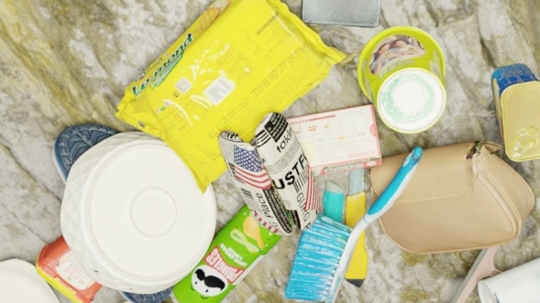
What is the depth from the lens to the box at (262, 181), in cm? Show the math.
Edges: (258, 124), (306, 228)
Real size across the line of sight ≈ 13.9 cm
Size in the image = √((306 − 258)² + (228 − 124)²) = 115 px
Focal length ≈ 840 px
Depth = focal length × real size ÷ size in the image = 840 × 13.9 ÷ 115 = 101.5 cm
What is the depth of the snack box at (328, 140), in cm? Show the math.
Edges: (290, 127), (374, 113)
Real size across the line of sight ≈ 10.9 cm
Size in the image = √((374 − 290)² + (127 − 113)²) = 85 px
Depth = focal length × real size ÷ size in the image = 840 × 10.9 ÷ 85 = 107.7 cm
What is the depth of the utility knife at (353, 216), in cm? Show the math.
Edges: (355, 168), (357, 286)
Real size across the line of sight ≈ 16.2 cm
Size in the image = √((357 − 355)² + (286 − 168)²) = 118 px
Depth = focal length × real size ÷ size in the image = 840 × 16.2 ÷ 118 = 115.3 cm
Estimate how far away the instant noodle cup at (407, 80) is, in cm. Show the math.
Edges: (401, 26), (401, 133)
Real size across the line of sight ≈ 12.9 cm
Size in the image = 133 − 26 = 107 px
Depth = focal length × real size ÷ size in the image = 840 × 12.9 ÷ 107 = 101.3 cm
